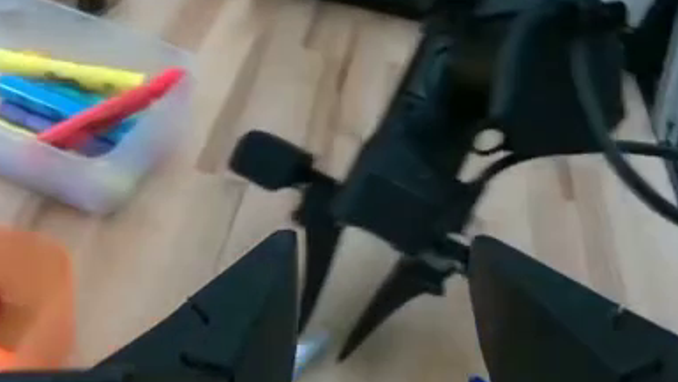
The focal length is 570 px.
<question>How far away does the spot at (604, 110) sit from the point where this was shot (m)? Digits only.</question>
<answer>0.253</answer>
<question>If I'm looking through this camera, how far away is the spot at (650, 16) (m)? Digits only.</question>
<answer>0.596</answer>
<question>Can you tell how far the spot at (55, 248) is from the camera (m)? Digits only.</question>
<answer>0.296</answer>
<question>does the camera sit more than 0.7 metres from the spot at (385, 374)
Answer yes or no.</question>
<answer>No</answer>
<question>distance camera the spot at (380, 145)
(in m) Digits only.</question>
<answer>0.282</answer>
